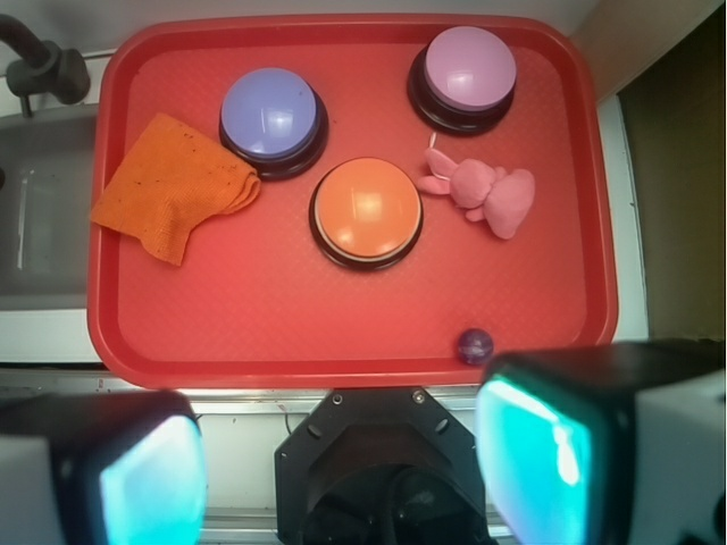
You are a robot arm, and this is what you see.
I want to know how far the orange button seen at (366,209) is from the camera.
Depth: 10.4 in.

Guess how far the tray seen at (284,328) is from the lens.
Somewhere near 11.5 in.

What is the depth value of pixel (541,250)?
About 11.9 in.

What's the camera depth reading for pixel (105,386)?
Maybe 11.3 in.

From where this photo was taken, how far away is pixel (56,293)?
About 11.4 in from the camera.

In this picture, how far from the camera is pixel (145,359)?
It's 11.2 in away.

